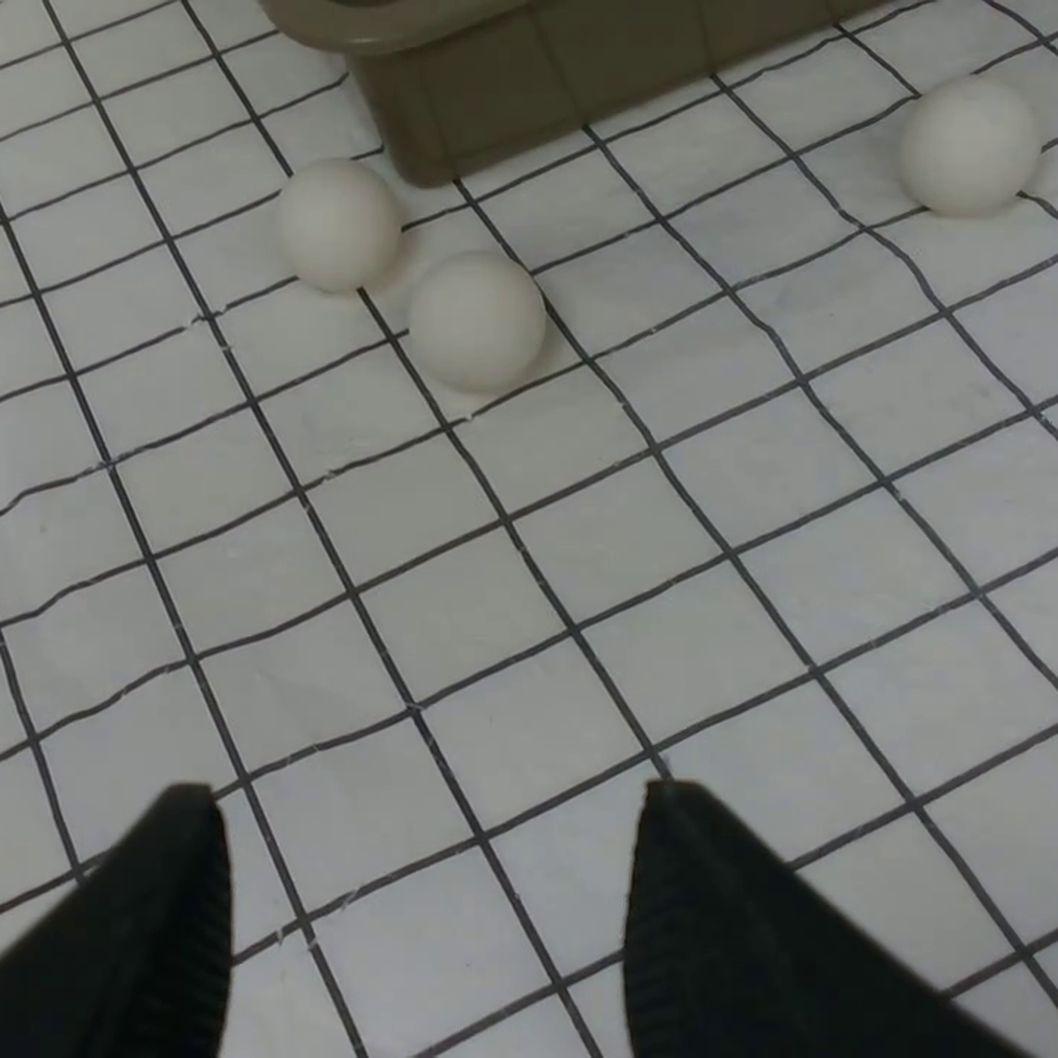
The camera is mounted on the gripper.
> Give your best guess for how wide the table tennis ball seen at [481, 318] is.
1.6 inches
